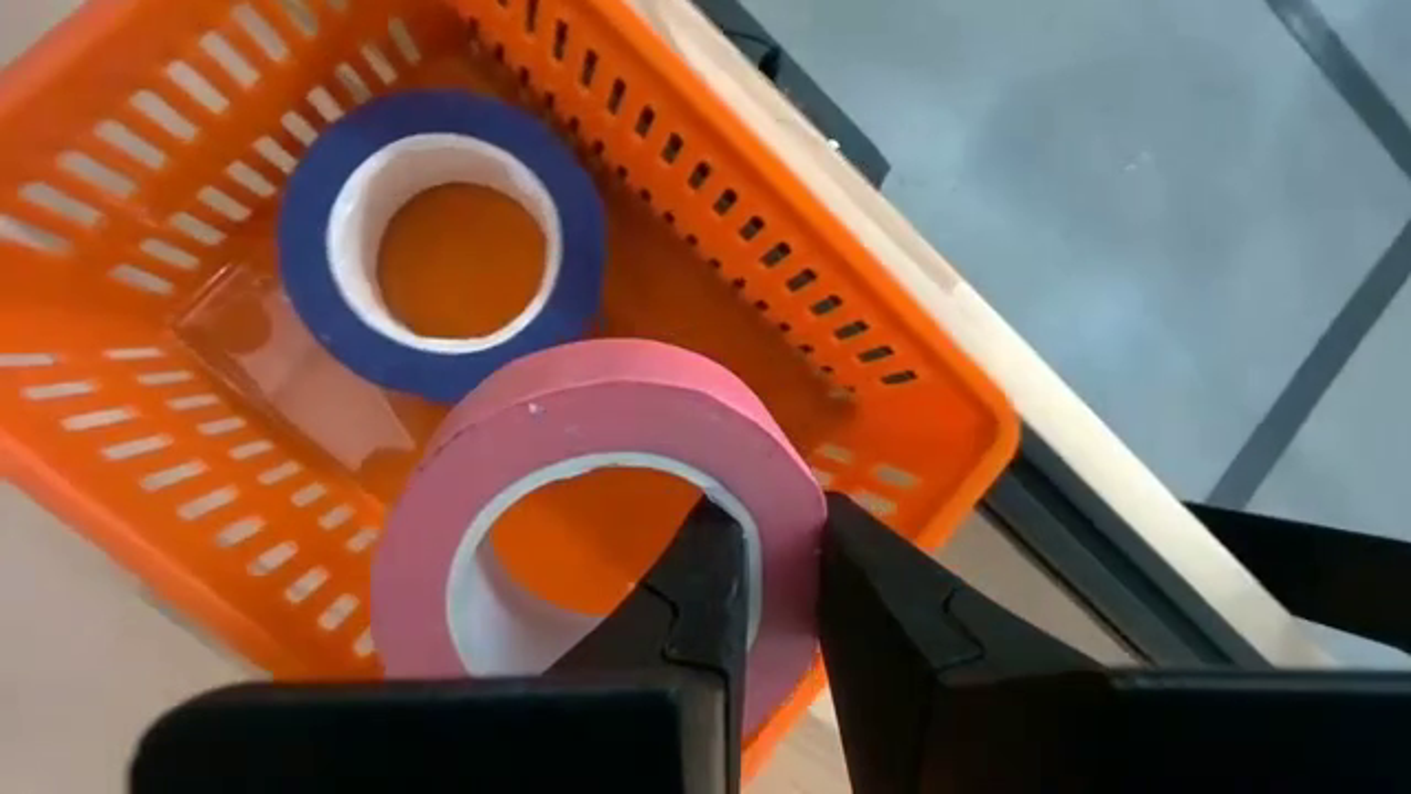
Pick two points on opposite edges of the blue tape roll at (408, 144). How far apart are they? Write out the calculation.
Actual size ≈ 6.1 cm
Opposite edges: (298, 311), (578, 166)
Apparent size = √((578 - 298)² + (311 - 166)²) = 315 px
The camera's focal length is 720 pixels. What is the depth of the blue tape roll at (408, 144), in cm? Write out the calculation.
Distance from the camera = focal length · actual size / apparent size = 720 · 6.1 / 315 = 13.9 cm
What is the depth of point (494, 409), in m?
0.09
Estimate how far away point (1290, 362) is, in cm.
122.2
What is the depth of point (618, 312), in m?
0.17
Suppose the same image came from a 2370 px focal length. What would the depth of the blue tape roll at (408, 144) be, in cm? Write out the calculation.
Distance from the camera = focal length · actual size / apparent size = 2370 · 6.1 / 315 = 45.9 cm
